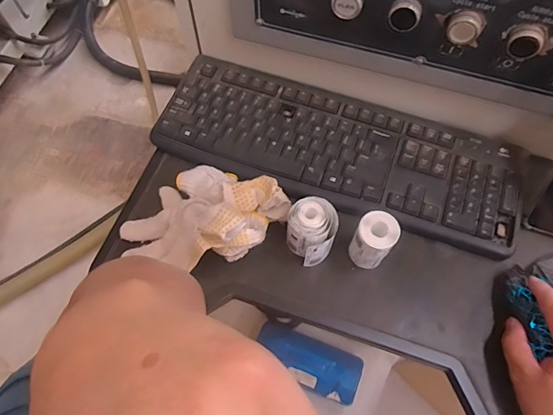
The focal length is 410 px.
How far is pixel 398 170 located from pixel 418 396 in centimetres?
119.5

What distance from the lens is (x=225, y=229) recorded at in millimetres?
394

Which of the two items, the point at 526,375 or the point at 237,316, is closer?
the point at 526,375

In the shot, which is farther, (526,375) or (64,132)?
(64,132)

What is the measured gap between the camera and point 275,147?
49.9 cm

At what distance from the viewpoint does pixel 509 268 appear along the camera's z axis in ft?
1.470

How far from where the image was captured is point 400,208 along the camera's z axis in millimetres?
466

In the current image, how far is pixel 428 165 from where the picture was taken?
0.488m

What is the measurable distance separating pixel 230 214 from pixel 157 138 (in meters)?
0.180

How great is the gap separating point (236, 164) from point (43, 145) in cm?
167.1

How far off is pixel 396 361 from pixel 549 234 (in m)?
1.088

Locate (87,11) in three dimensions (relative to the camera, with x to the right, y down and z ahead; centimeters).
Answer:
(-93.9, -97.6, 205.0)

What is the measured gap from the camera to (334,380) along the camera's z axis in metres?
1.320

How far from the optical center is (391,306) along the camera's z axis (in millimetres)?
440

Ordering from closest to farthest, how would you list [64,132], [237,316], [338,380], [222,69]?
[222,69], [338,380], [237,316], [64,132]

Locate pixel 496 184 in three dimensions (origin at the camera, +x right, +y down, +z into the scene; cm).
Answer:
(25.3, -2.7, 47.5)

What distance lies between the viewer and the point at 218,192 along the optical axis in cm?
43.5

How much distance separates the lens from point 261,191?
1.413ft

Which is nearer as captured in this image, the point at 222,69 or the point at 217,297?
the point at 217,297

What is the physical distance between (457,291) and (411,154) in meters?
0.165

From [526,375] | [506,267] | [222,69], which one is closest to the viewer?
[526,375]

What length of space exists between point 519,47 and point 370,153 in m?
0.180

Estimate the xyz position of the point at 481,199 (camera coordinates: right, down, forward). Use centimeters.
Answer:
(23.1, -0.9, 46.6)
